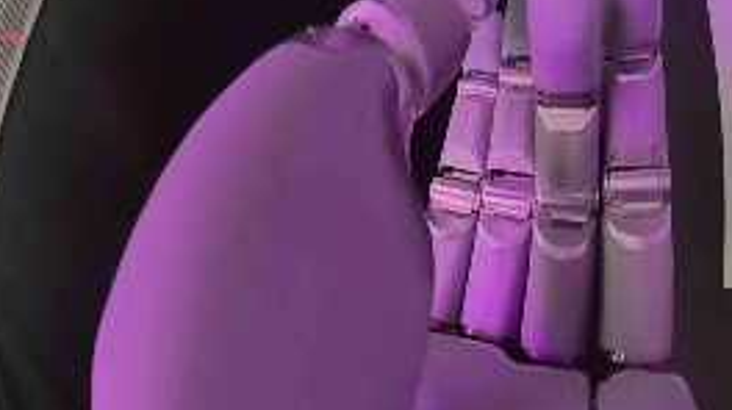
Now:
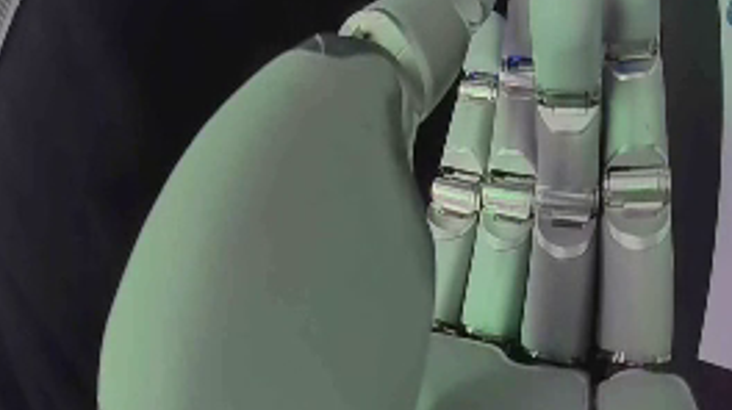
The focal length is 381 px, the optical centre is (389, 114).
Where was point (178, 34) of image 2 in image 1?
[178, 79]
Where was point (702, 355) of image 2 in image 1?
[728, 284]
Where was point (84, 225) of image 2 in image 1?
[102, 281]
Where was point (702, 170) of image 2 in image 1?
[702, 103]
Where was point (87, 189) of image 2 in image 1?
[101, 245]
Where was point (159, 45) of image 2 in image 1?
[160, 93]
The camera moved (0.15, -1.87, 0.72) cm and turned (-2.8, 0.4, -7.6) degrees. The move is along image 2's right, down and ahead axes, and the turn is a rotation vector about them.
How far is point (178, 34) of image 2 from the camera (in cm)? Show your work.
Match in image 1: (178, 79)
Lens distortion: too large to triangulate
Depth by eye ≈ 68.9 cm
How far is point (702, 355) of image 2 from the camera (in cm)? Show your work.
Match in image 1: (728, 284)
Lens distortion: too large to triangulate
Depth by eye ≈ 16.3 cm
